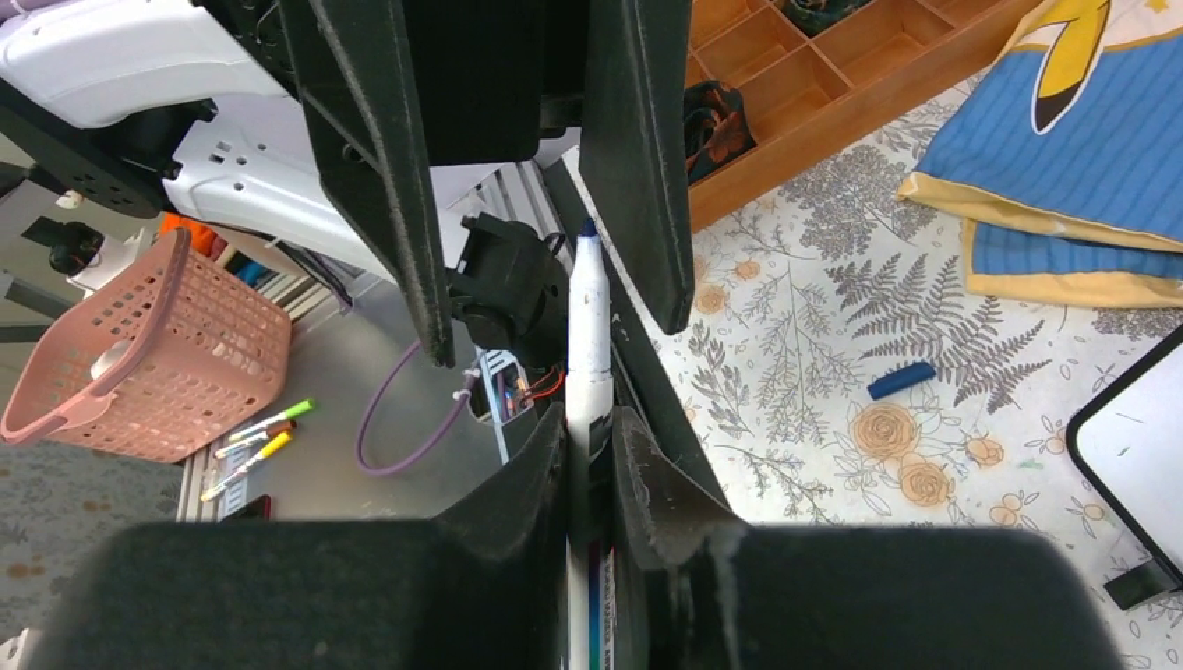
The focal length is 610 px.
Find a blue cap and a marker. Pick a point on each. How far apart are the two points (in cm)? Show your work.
Blue cap: pixel (900, 378), depth ≈ 39.9 cm
Marker: pixel (589, 330), depth ≈ 12.4 cm
Gap in the image plane ≈ 20.5 cm
Depth gap = 39.9 - 12.4 = 27.5 cm
Straight-line distance = sqrt(gap in the image plane^2 + depth gap^2) = sqrt(20.5^2 + 27.5^2) = 34.3 cm
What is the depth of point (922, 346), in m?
0.41
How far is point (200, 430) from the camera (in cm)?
72.6
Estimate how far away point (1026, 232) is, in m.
0.40
